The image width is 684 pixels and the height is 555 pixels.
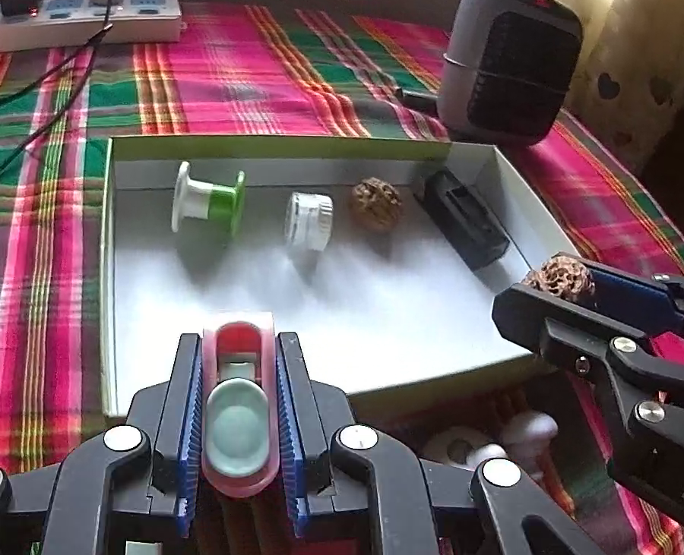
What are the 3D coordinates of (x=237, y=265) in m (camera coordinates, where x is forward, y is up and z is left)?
(0.217, 0.006, 0.049)

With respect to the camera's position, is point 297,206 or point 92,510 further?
point 297,206

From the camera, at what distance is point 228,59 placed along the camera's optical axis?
360 mm

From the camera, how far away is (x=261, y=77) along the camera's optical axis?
13.89 inches

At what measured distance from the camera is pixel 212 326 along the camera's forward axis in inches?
4.39

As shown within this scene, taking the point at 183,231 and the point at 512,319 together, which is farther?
the point at 183,231

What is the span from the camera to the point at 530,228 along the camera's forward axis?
0.277 m

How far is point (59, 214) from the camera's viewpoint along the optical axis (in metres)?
0.205

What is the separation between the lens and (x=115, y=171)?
0.706 feet

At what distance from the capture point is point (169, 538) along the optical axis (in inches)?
2.65

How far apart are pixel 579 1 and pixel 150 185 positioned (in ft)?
2.567

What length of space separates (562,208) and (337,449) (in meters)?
0.329

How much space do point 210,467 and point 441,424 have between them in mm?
124

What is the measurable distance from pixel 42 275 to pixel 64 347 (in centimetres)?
4.2

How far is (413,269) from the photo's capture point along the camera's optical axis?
0.249 meters

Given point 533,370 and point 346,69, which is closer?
point 533,370

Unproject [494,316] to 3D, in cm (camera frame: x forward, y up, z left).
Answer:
(15.1, -1.3, -5.1)

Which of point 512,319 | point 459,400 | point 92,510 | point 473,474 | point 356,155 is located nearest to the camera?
point 92,510

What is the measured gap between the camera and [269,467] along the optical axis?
9.8 cm

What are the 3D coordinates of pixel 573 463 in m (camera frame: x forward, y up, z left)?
(0.199, -0.092, -0.118)

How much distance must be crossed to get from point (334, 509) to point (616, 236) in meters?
0.363

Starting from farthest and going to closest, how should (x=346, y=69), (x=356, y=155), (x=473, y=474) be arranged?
1. (x=346, y=69)
2. (x=356, y=155)
3. (x=473, y=474)

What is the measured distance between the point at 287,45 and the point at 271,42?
0.63 inches
